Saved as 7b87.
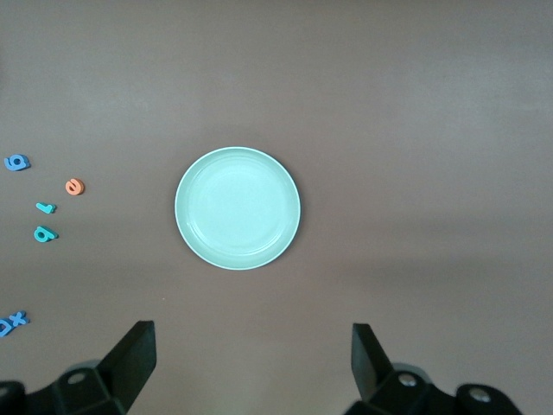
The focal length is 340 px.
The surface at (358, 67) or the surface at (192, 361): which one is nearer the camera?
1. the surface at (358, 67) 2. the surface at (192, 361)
1.
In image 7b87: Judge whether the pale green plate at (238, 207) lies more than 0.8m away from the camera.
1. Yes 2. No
2.
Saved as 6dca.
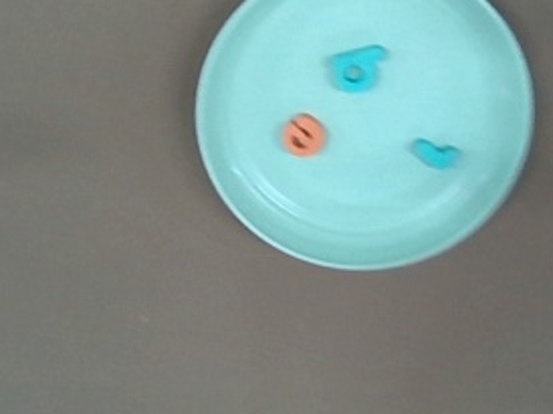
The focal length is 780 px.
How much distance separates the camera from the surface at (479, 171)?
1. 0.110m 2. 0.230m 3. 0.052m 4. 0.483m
4.
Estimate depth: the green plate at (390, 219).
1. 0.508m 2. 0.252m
1.
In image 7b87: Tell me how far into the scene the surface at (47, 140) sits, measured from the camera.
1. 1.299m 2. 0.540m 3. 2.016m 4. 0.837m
2.
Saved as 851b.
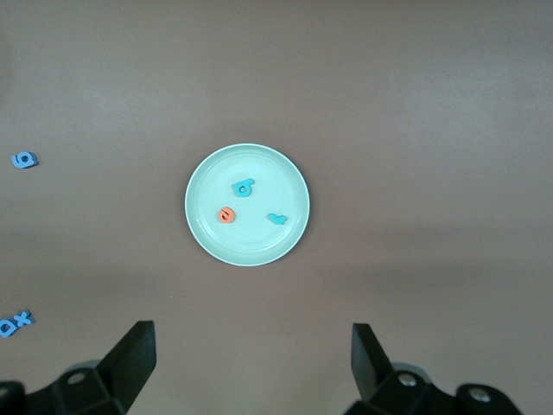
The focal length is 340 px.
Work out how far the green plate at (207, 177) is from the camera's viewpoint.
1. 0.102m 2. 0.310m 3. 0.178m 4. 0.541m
4.
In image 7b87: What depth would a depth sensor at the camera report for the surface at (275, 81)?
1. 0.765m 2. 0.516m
2.
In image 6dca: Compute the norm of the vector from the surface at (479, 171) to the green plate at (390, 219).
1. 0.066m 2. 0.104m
1.
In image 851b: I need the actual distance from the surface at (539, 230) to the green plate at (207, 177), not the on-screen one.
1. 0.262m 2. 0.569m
2.
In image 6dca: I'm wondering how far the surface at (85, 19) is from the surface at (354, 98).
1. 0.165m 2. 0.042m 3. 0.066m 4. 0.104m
1.
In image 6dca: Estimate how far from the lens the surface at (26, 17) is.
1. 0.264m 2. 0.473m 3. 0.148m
2.
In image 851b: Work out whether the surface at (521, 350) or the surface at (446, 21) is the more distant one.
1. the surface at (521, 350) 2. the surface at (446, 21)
1.
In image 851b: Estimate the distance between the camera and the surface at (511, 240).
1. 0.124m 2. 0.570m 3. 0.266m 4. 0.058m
2.
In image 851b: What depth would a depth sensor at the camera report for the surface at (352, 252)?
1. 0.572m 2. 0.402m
1.
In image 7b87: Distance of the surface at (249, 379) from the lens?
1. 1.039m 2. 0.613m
2.
